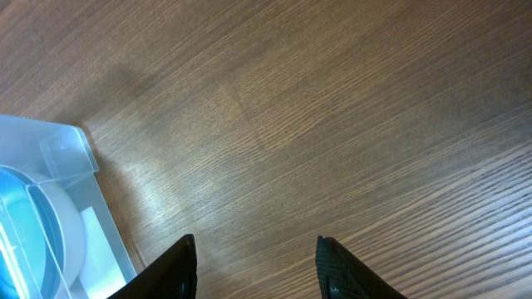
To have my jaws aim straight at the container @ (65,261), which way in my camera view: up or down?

Down.

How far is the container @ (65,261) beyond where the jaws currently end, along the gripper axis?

Roughly 14.6 cm.

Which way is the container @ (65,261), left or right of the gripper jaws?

Left.

